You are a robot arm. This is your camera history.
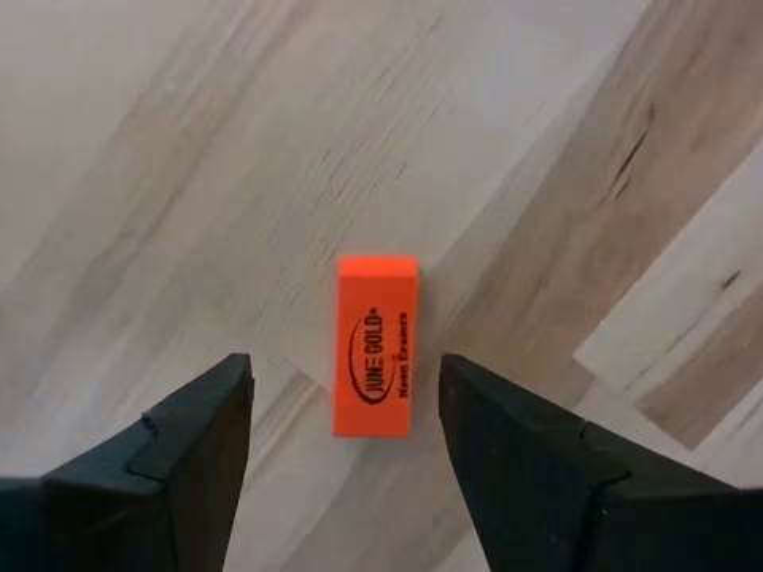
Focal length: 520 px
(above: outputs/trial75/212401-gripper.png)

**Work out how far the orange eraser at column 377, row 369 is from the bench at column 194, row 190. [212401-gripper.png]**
65 mm.

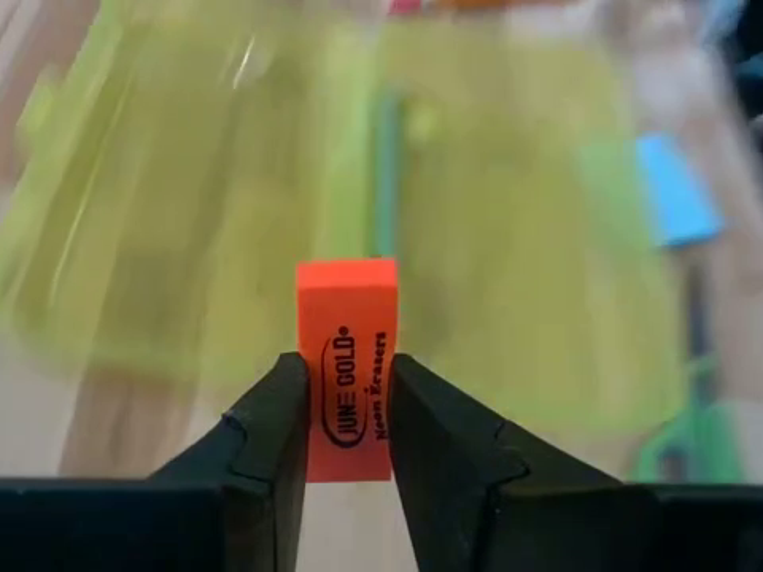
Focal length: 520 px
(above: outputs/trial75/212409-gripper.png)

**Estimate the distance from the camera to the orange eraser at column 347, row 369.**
100 mm.

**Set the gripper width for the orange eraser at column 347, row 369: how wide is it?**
16 mm.

